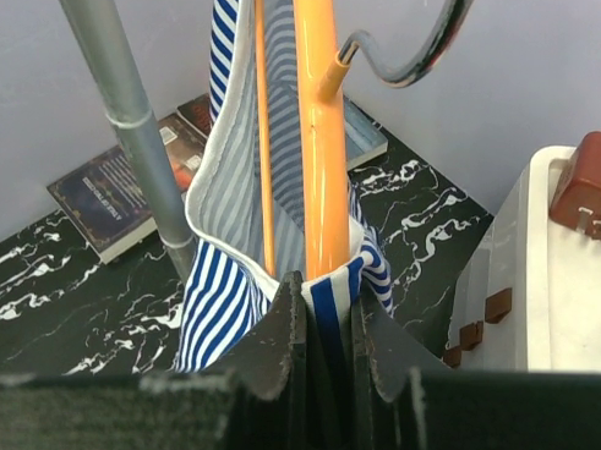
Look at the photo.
Between the surface at x=18, y=410 and the surface at x=391, y=34, the one that lies farther from the camera is the surface at x=391, y=34.
The distance of the surface at x=404, y=168 from the surface at x=562, y=330 is about 41.1 cm.
The depth of the surface at x=25, y=192 is 66.0 cm.
The Euclidean distance from the surface at x=20, y=36 to the surface at x=391, y=34 measures 41.9 cm.
Of the surface at x=562, y=330 and the surface at x=20, y=36, the shallower in depth is the surface at x=562, y=330.
